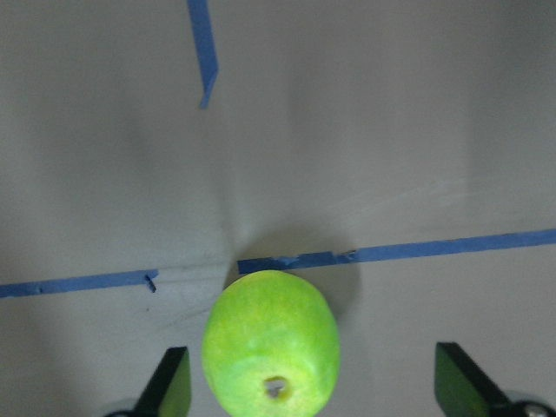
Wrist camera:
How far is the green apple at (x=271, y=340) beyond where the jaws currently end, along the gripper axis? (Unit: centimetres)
~3.9 cm
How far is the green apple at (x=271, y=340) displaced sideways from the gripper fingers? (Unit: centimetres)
Left by 1.6 cm
